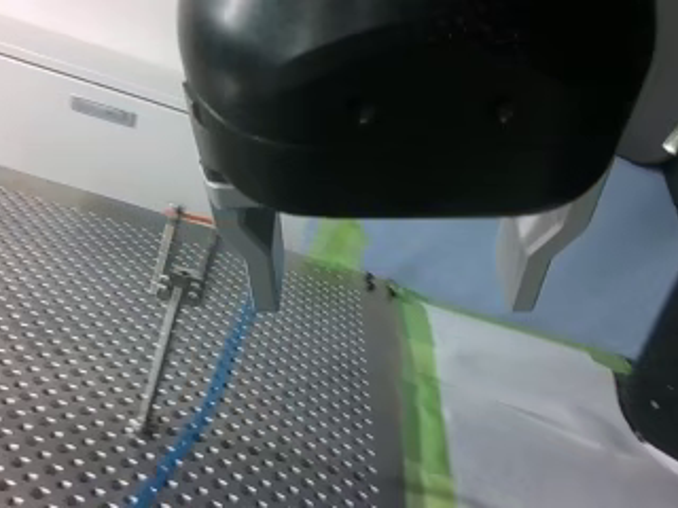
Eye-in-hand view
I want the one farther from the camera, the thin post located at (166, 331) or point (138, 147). Point (138, 147).
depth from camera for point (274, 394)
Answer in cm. About 53.2 centimeters.
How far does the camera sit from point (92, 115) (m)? About 1.191 meters.
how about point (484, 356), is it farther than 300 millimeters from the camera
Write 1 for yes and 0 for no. 1
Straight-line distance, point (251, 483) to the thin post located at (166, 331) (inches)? About 4.7 inches.
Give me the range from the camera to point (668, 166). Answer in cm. About 121.3 centimeters.
